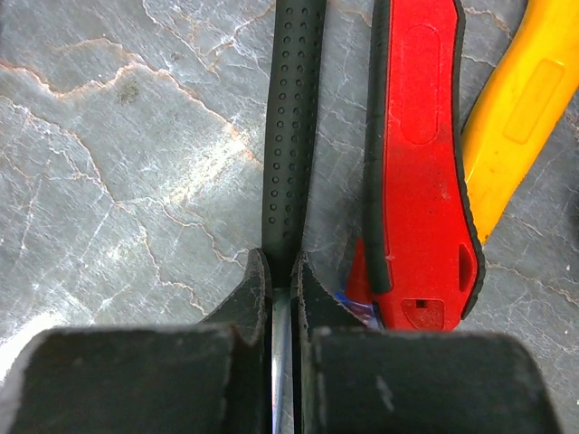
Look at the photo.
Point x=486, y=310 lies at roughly 156 millimeters from the camera.
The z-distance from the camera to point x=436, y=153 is 121 millimeters.
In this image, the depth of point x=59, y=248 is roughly 155 millimeters.
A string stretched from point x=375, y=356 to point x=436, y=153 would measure 105 millimeters.
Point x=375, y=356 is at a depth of 32 millimeters.
